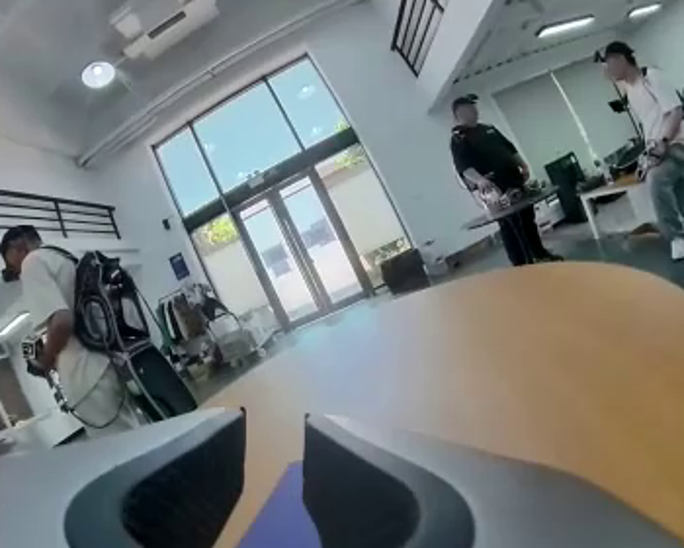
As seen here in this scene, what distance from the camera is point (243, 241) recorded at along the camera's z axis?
4824 mm

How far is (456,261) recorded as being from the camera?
446.0 cm

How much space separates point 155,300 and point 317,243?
3.111m

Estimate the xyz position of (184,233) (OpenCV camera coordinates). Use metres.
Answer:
(-2.715, -0.707, 4.610)

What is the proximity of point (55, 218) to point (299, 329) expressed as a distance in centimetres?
438.5

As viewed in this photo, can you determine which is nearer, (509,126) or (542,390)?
(542,390)

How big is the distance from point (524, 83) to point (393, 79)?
2.426m

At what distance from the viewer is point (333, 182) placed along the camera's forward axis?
4743 mm

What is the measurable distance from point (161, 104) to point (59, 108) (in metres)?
2.037

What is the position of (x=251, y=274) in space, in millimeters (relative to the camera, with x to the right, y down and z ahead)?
(-1552, 20, 4885)

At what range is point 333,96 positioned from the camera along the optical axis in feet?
14.809

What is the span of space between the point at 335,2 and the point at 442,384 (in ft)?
18.891

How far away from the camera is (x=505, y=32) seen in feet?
10.156

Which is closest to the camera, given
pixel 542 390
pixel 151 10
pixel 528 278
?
pixel 542 390

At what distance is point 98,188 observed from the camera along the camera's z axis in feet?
14.096

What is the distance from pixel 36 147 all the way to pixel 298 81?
4.781m

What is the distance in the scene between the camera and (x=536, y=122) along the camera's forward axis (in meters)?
4.485

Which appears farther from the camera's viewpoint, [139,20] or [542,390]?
[139,20]

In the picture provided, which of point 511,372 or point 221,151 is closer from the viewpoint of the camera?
point 511,372

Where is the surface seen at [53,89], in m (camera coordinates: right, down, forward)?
(-4.676, -3.208, 2.954)

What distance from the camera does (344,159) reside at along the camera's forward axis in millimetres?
4690

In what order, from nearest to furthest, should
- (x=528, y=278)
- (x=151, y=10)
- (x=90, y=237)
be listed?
(x=528, y=278)
(x=151, y=10)
(x=90, y=237)

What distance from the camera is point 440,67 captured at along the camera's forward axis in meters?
3.335
